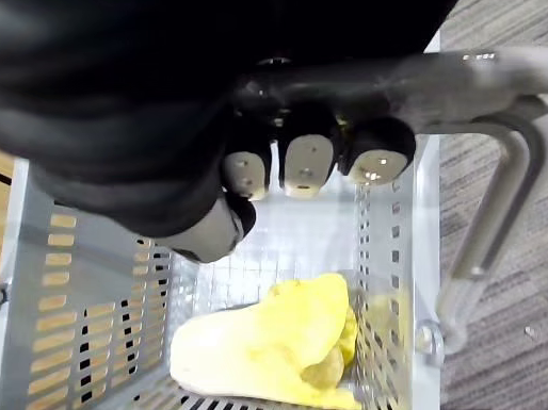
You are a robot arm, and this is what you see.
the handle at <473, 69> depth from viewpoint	6.3 cm
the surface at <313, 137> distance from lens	7.2 cm
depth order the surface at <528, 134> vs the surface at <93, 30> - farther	the surface at <528, 134>
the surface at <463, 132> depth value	7.7 cm
